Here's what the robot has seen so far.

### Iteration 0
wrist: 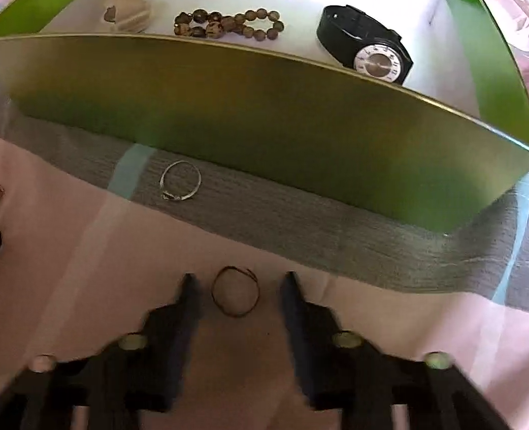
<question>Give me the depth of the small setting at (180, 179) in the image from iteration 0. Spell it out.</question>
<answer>Fourteen centimetres.</answer>
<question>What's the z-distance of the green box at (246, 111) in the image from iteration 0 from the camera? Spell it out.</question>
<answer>Eleven centimetres.</answer>

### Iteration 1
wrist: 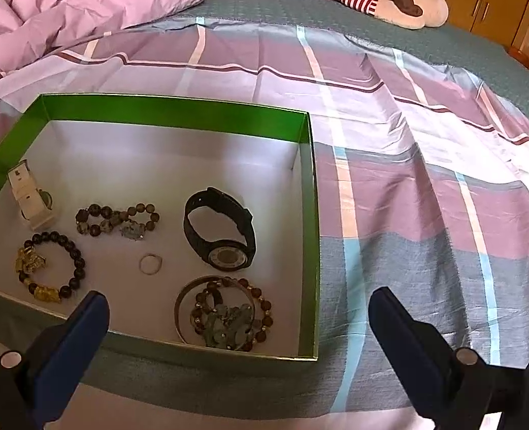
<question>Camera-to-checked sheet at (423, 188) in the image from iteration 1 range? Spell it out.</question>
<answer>Thirty-one centimetres.</answer>
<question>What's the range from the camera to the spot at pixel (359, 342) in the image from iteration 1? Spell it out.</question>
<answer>Twenty-two centimetres.</answer>
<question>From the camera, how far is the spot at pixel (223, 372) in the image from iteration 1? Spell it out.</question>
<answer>Twenty centimetres.</answer>
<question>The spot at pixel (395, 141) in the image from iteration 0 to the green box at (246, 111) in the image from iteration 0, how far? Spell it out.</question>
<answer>Five centimetres.</answer>
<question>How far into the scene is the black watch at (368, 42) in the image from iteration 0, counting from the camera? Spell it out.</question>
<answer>Fifteen centimetres.</answer>
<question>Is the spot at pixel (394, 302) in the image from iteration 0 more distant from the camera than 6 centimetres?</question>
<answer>Yep.</answer>
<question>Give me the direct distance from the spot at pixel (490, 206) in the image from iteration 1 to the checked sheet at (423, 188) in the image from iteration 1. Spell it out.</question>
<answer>Thirteen centimetres.</answer>
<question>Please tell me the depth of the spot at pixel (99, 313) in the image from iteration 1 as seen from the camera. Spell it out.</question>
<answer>Nine centimetres.</answer>
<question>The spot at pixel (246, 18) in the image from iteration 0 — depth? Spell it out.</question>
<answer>Eighteen centimetres.</answer>
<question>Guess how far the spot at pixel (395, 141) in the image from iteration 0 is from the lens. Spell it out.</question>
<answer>Nine centimetres.</answer>
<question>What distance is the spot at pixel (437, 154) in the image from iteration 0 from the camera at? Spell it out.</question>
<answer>Nine centimetres.</answer>
